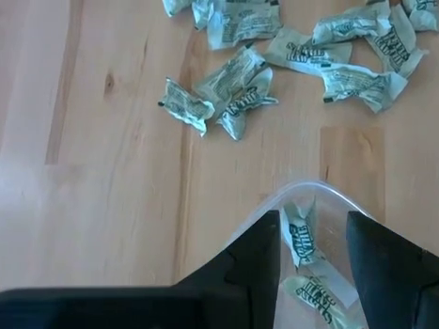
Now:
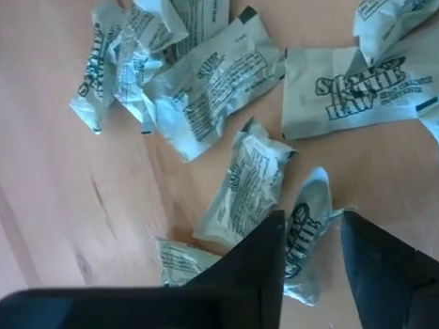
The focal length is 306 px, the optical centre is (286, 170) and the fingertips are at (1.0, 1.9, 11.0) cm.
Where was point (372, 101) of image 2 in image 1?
[307, 59]
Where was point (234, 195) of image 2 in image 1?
[225, 74]
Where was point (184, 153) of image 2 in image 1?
[211, 45]
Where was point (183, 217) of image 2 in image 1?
[189, 77]
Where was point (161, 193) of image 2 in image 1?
[184, 62]
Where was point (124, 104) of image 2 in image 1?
[193, 9]
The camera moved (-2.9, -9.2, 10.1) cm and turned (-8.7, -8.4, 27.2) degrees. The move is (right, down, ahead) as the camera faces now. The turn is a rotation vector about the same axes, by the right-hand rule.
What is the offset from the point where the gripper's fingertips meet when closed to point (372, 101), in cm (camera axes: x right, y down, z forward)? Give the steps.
Match in image 1: (307, 59)
Lens distortion: small
With the camera's turn undone = (307, 59) rotated by (8.7, 8.4, -27.2) degrees = (285, -5)
Shift in y = -5 − 101 = -106 px
Pixels from centre = -5 − 170 = -175 px
Depth = (focal length × move down − pixels from centre × move ahead) ÷ shift = (306 × (-9.2) − (-175) × 10.1) ÷ (-106) = (-2815.2 − (-1767.5)) ÷ (-106) = -1047.7 ÷ (-106) = 9.9 cm
Right of the camera = (x − centre x) × depth ÷ focal length = (372 − 286) × 9.9 ÷ 306 = 2.8 cm
Down from the camera = (y − centre y) × depth ÷ focal length = (101 − 170) × 9.9 ÷ 306 = -2.2 cm
From the fingertips = (right, down, depth) − fingertips = (2.8, -2.2, 9.9) − (1.0, 1.9, 11.0) = (1.8, -4.1, -1.1) cm
If I closed now, would that point be between the fingertips? no
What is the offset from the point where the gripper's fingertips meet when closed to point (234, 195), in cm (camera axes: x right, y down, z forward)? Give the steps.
Match in image 1: (225, 74)
Lens distortion: small
With the camera's turn undone = (225, 74) rotated by (8.7, 8.4, -27.2) degrees = (218, 55)
Shift in y = 55 − 195 = -140 px
Pixels from centre = 55 − 170 = -115 px
Depth = (focal length × move down − pixels from centre × move ahead) ÷ shift = (306 × (-9.2) − (-115) × 10.1) ÷ (-140) = (-2815.2 − (-1161.5)) ÷ (-140) = -1653.7 ÷ (-140) = 11.8 cm
Right of the camera = (x − centre x) × depth ÷ focal length = (234 − 286) × 11.8 ÷ 306 = -2.0 cm
Down from the camera = (y − centre y) × depth ÷ focal length = (195 − 170) × 11.8 ÷ 306 = 1.0 cm
From the fingertips = (right, down, depth) − fingertips = (-2.0, 1.0, 11.8) − (1.0, 1.9, 11.0) = (-3.0, -0.9, 0.8) cm
If I closed now, would that point be between the fingertips? maybe
